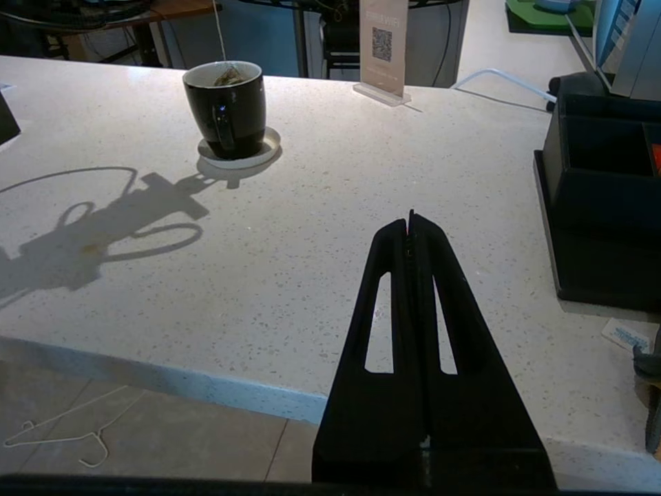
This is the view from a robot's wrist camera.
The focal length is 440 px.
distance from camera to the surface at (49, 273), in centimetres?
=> That's 41.7 centimetres.
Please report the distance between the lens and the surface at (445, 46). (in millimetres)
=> It's roughly 1669 millimetres from the lens.
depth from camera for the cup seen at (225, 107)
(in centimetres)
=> It's roughly 50.3 centimetres from the lens.
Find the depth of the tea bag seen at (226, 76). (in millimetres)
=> 536 millimetres from the camera.
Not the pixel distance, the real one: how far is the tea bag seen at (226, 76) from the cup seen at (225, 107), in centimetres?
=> About 5.7 centimetres.
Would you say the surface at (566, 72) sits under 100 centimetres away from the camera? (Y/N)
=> Y.
